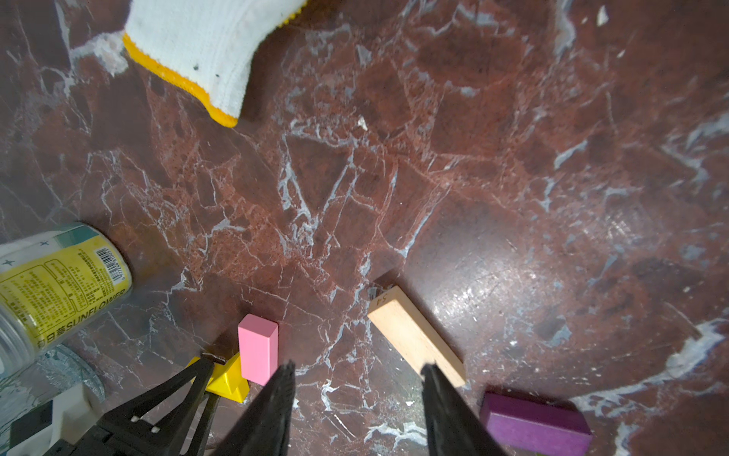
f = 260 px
The spot at (x=279, y=38) is how far from the camera?
[A] 132 mm
[B] 195 mm
[C] 420 mm
[D] 286 mm
A
Which is more close to camera, the tan block at (x=414, y=335) or the spot at (x=543, y=273)?
[A] the tan block at (x=414, y=335)
[B] the spot at (x=543, y=273)
B
Which is closest to the camera between the pink block at (x=258, y=347) and the white glove at (x=204, y=51)?
[A] the white glove
[B] the pink block
A
